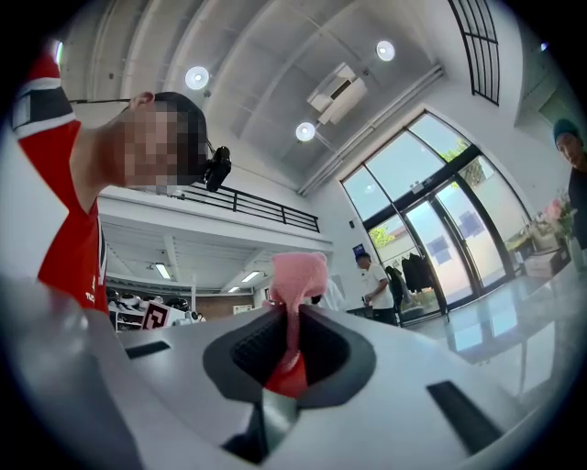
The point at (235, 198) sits 2.70 m from the camera.
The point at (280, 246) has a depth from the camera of 2.87 m.
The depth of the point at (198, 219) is 1.96 m.
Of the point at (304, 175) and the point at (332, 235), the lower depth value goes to the point at (332, 235).
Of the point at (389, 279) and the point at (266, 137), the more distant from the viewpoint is the point at (266, 137).
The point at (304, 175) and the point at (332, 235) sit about 2.79 m from each other.
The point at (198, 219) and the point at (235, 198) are 0.95 m apart.
